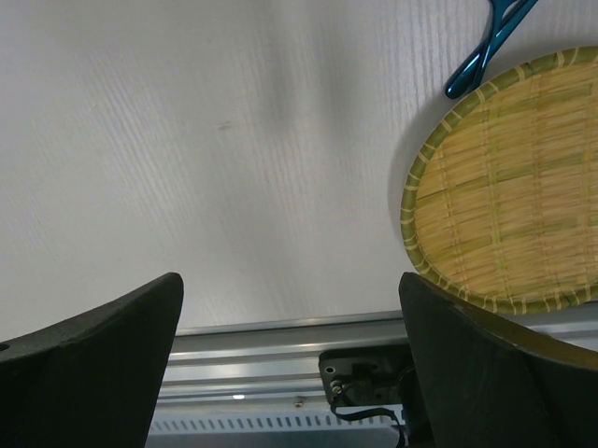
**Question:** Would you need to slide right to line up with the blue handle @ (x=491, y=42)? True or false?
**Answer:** true

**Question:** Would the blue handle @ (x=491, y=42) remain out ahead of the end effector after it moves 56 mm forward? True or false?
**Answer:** true

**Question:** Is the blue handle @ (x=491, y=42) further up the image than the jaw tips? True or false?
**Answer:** true

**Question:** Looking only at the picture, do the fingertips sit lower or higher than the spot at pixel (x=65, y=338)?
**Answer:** higher

